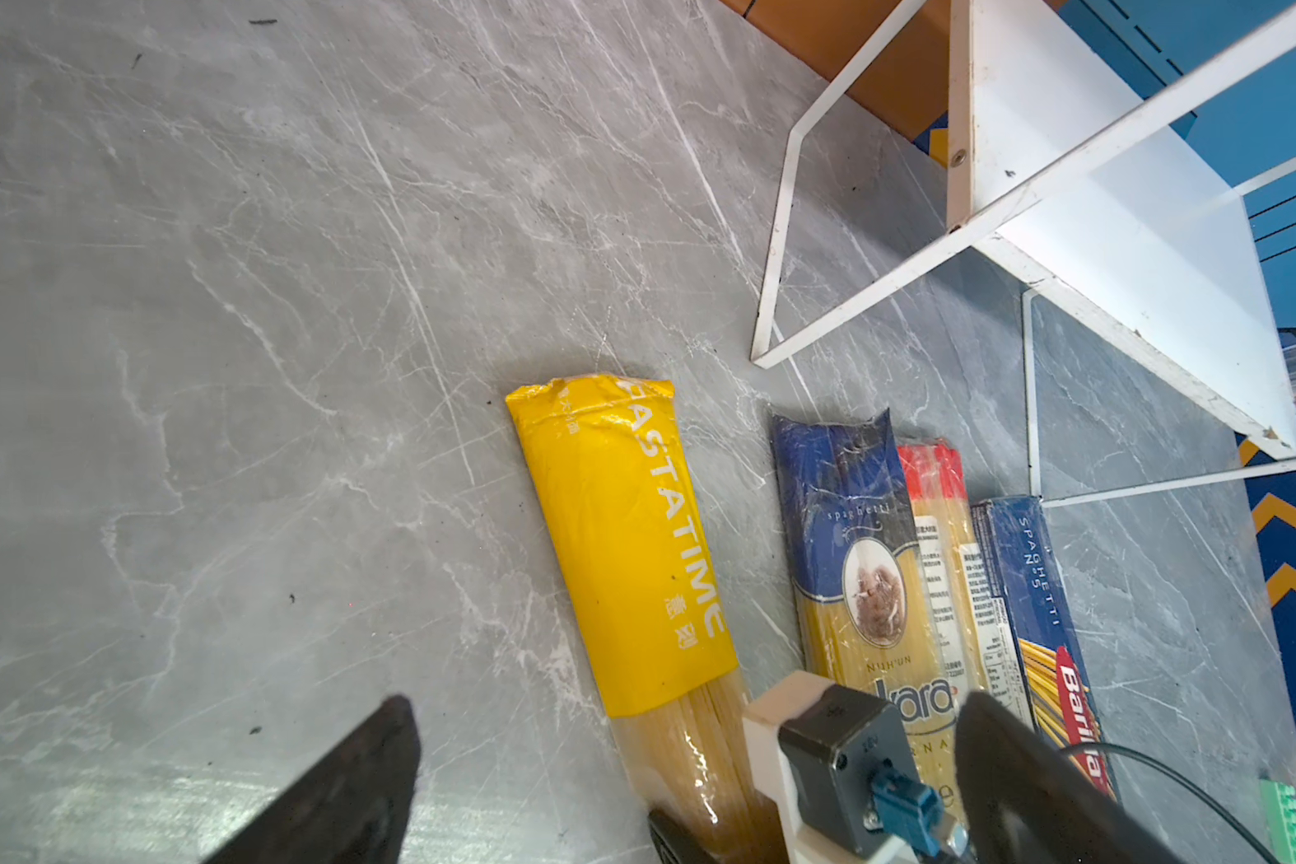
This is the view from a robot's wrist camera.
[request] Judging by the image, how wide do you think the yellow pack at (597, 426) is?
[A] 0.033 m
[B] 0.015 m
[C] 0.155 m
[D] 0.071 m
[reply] D
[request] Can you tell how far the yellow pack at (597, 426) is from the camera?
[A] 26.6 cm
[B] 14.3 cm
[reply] A
